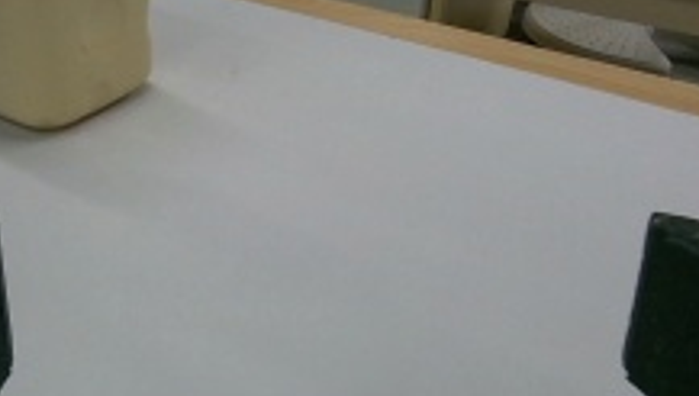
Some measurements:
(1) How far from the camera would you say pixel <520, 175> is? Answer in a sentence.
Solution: Pixel <520, 175> appears at a camera distance of 31.1 centimeters.
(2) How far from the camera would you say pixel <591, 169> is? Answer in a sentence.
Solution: Pixel <591, 169> appears at a camera distance of 32.1 centimeters.
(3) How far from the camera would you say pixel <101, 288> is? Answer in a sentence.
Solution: Pixel <101, 288> appears at a camera distance of 22.7 centimeters.
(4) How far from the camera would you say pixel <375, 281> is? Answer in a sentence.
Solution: Pixel <375, 281> appears at a camera distance of 24.4 centimeters.
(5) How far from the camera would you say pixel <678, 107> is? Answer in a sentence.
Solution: Pixel <678, 107> appears at a camera distance of 42.9 centimeters.
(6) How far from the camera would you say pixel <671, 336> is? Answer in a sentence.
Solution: Pixel <671, 336> appears at a camera distance of 9.5 centimeters.
